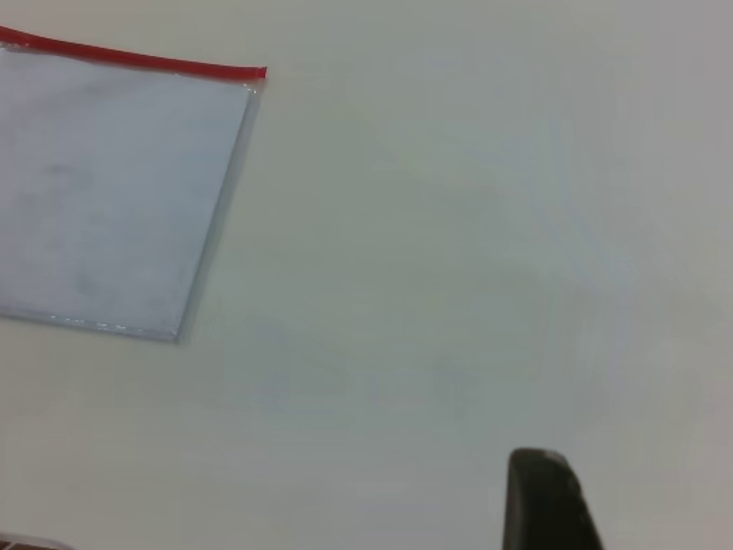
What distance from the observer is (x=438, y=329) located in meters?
0.525

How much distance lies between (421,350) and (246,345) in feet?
0.356

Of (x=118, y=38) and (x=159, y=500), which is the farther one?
(x=118, y=38)

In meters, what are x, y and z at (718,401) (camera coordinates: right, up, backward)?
(0.211, -0.076, -0.508)

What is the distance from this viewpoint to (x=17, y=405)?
0.486m

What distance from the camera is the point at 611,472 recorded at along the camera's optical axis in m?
0.482

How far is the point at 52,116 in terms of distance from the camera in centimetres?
58.7

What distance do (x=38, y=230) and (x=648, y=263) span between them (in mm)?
400

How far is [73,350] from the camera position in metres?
0.505

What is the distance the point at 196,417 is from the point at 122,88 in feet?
0.856

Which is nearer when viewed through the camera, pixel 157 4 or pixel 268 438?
pixel 268 438

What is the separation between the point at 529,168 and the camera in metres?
0.593

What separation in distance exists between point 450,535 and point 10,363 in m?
0.277

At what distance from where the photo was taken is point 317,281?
53.8cm

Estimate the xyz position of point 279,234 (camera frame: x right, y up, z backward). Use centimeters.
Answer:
(-5.8, 2.7, -55.5)

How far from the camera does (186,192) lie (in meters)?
0.561

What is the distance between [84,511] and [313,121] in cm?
30.7

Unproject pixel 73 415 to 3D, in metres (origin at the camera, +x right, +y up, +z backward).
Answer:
(-0.171, -0.082, -0.484)

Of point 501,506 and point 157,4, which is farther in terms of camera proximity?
point 157,4

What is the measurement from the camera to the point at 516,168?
59.2 centimetres

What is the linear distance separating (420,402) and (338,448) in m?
0.057
